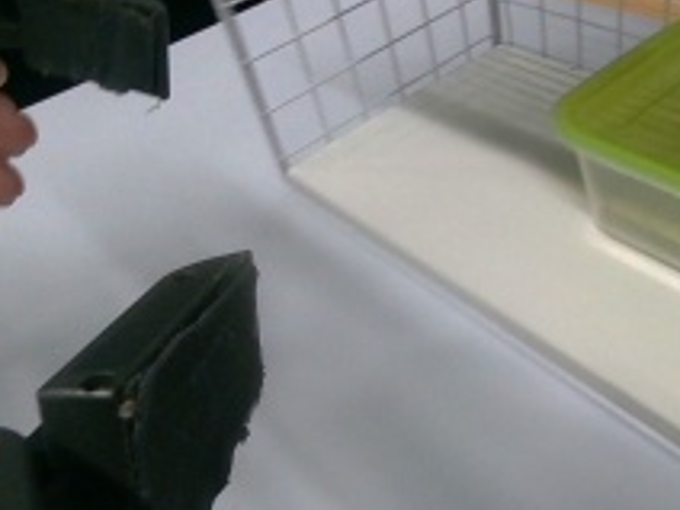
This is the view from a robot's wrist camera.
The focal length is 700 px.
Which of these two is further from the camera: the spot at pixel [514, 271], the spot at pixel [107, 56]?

spot at pixel [514, 271]

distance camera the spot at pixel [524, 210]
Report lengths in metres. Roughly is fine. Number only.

0.28

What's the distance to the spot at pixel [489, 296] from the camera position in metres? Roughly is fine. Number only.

0.25

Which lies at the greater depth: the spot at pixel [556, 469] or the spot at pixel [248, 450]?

spot at pixel [248, 450]

